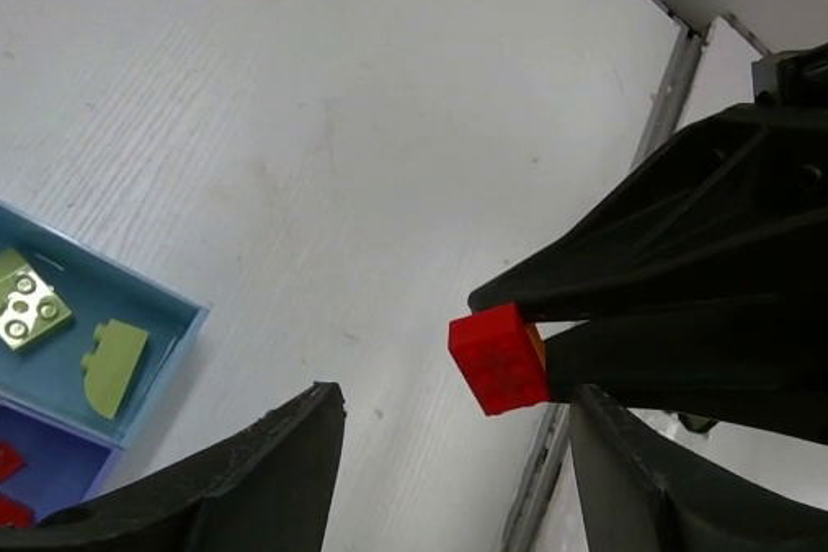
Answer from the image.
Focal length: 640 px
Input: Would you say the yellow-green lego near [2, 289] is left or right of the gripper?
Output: left
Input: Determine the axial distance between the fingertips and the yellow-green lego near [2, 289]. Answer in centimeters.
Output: 12.9
